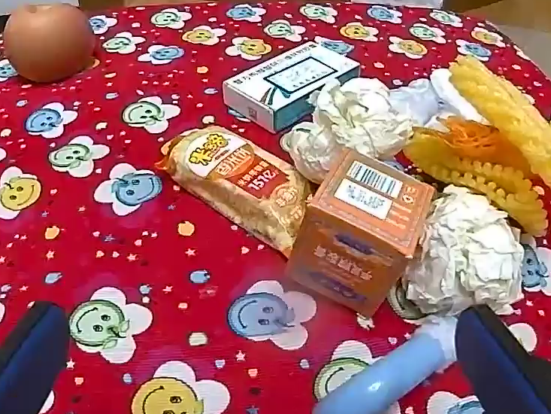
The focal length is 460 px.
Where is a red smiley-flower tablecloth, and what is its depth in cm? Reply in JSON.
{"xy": [150, 375], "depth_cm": 17.5}
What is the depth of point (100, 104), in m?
0.317
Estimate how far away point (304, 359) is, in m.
0.182
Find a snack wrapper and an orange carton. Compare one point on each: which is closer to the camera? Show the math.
Snack wrapper: at (240, 184), depth ~ 23.4 cm
Orange carton: at (364, 236), depth ~ 16.8 cm
Compare the depths: 16.8 < 23.4
Answer: orange carton
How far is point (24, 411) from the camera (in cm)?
7.5
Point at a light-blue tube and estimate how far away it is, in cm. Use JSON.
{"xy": [379, 383], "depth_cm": 15.2}
